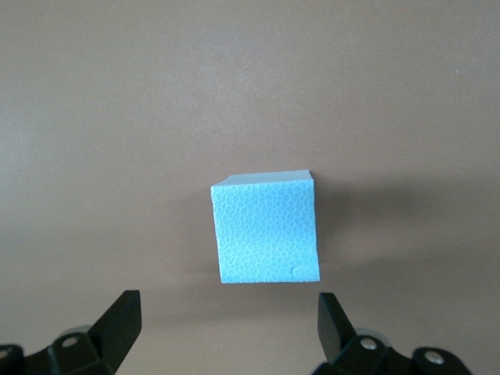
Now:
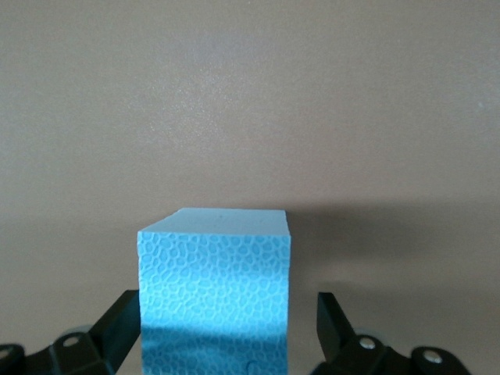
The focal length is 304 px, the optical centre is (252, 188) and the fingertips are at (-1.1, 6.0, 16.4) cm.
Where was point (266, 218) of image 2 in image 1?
[295, 175]
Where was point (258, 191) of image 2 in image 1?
[287, 156]
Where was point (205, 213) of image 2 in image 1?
[251, 176]
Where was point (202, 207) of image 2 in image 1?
[246, 173]
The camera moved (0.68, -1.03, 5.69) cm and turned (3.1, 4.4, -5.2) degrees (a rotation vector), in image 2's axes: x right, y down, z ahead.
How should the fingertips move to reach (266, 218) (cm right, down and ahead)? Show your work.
Same point in image 1: (295, 175)
Lens distortion: small
With the camera's turn undone = (295, 175) rotated by (-3.1, -4.4, 5.2) degrees = (272, 194)
Disparity in y = 194 − 218 = -24 px
Pixels from centre = 194 − 188 = 6 px
Depth = (focal length × move down − pixels from centre × move ahead) ÷ disparity = (304 × (-1.03) − 6 × 5.69) ÷ (-24) = (-313.12 − 34.14) ÷ (-24) = -347.26 ÷ (-24) = 14.5 cm
Right of the camera = (x − centre x) × depth ÷ focal length = (266 − 252) × 14.5 ÷ 304 = 0.7 cm
Down from the camera = (y − centre y) × depth ÷ focal length = (218 − 188) × 14.5 ÷ 304 = 1.4 cm
Offset = (right, down, depth) − fingertips = (0.7, 1.4, 14.5) − (-1.1, 6.0, 16.4) = (1.8, -4.6, -1.9) cm
Between the fingers? no
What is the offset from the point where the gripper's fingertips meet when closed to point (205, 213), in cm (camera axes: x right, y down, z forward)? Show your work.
Same point in image 1: (251, 176)
Lens distortion: small
With the camera's turn undone = (251, 176) rotated by (-3.1, -4.4, 5.2) degrees = (228, 191)
Disparity in x = 228 − 205 = 23 px
Pixels from centre = 228 − 252 = -24 px
Depth = (focal length × move right − pixels from centre × move ahead) ÷ disparity = (304 × 0.68 − (-24) × 5.69) ÷ 23 = (206.72 − (-136.56)) ÷ 23 = 343.28 ÷ 23 = 14.9 cm
Right of the camera = (x − centre x) × depth ÷ focal length = (205 − 252) × 14.9 ÷ 304 = -2.3 cm
Down from the camera = (y − centre y) × depth ÷ focal length = (213 − 188) × 14.9 ÷ 304 = 1.2 cm
Offset = (right, down, depth) − fingertips = (-2.3, 1.2, 14.9) − (-1.1, 6.0, 16.4) = (-1.2, -4.8, -1.5) cm
Between the fingers? no
